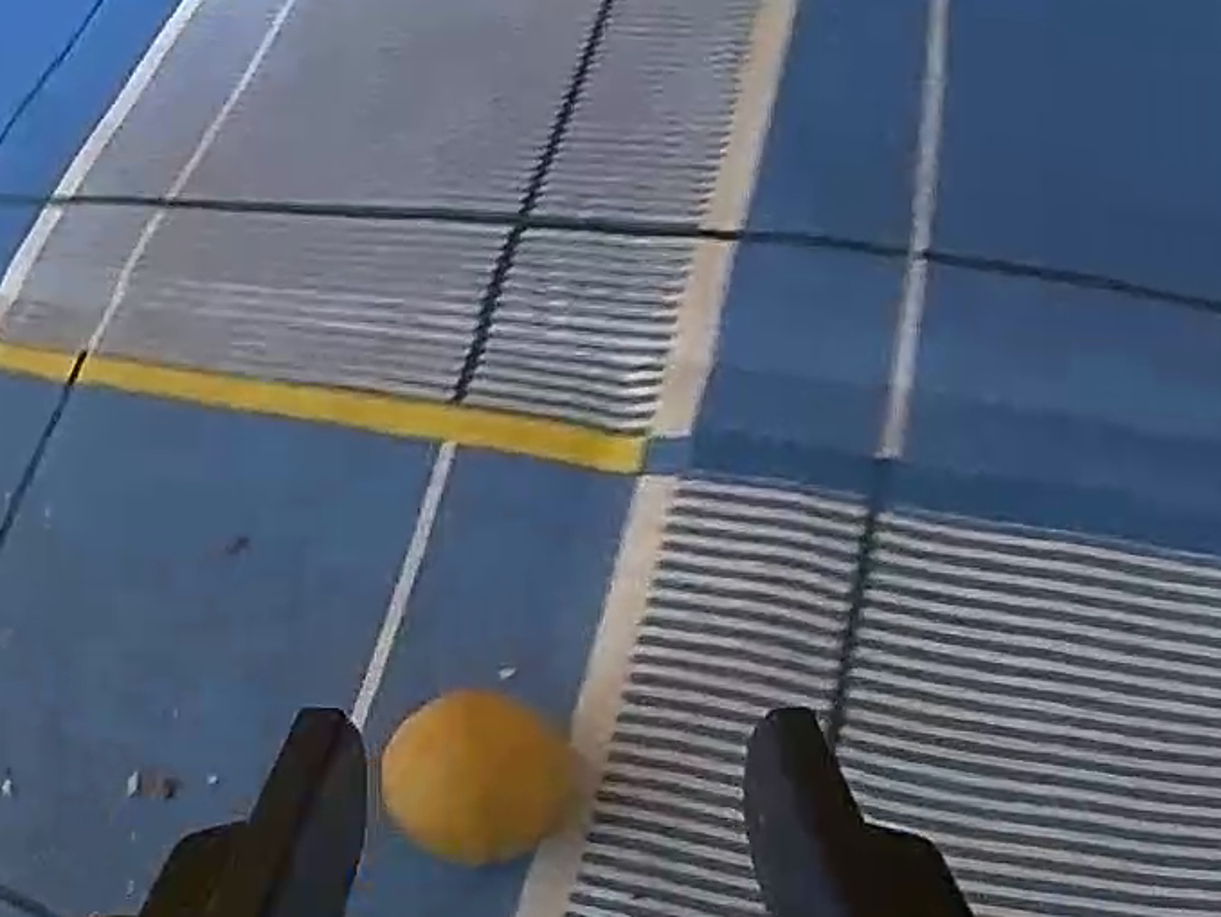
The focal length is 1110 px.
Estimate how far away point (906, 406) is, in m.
0.180
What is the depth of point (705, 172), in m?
0.216
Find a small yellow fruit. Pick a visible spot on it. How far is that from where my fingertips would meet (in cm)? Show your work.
Where the fingertips would meet: at (562, 746), depth ≈ 12.9 cm
Small yellow fruit: at (481, 779), depth ≈ 15.0 cm
Forward = object depth − fingertip depth = 15.0 − 12.9 = 2.1 cm
Right of the fingertips ≈ -1.1 cm
Down from the fingertips ≈ 1.1 cm
Total distance = √(forward² + right² + down²) = √(2.1² + (-1.1)² + 1.1²) = 2.6 cm
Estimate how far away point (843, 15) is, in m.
0.230
